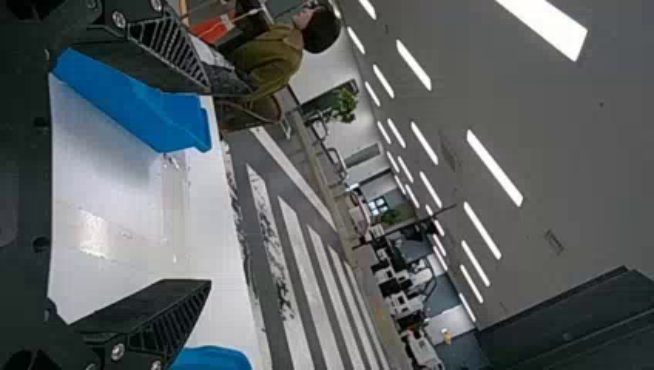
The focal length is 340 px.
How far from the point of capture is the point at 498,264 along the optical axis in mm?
6280

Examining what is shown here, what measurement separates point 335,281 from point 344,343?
1.052 metres

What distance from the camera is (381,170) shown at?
8206 mm

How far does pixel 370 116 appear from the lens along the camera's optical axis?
7.929 metres

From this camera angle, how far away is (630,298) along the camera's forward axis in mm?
1310

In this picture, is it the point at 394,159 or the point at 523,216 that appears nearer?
the point at 523,216

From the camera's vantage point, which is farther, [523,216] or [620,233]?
[523,216]

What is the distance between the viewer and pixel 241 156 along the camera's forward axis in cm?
342.4

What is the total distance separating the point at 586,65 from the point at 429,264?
858.0 cm

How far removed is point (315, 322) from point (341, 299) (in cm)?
142.8

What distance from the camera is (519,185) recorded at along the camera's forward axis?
13.410ft

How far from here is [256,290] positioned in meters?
2.386

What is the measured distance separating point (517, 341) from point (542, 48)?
7.709ft

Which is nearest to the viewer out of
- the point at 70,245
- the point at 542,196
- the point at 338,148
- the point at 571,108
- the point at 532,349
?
the point at 70,245

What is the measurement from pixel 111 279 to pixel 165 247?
0.104 meters

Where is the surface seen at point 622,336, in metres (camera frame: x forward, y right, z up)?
(1.218, 1.061, -0.562)

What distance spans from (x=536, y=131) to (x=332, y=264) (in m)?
3.271

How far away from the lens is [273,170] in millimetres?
4424

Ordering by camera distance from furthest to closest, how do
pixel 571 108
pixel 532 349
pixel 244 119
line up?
pixel 571 108, pixel 244 119, pixel 532 349

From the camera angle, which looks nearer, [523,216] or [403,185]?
[523,216]

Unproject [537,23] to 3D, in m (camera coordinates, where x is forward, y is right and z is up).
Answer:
(2.449, 1.514, 1.180)

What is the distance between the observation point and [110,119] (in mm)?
460

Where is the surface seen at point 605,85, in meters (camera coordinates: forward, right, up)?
(2.228, 1.832, 0.658)
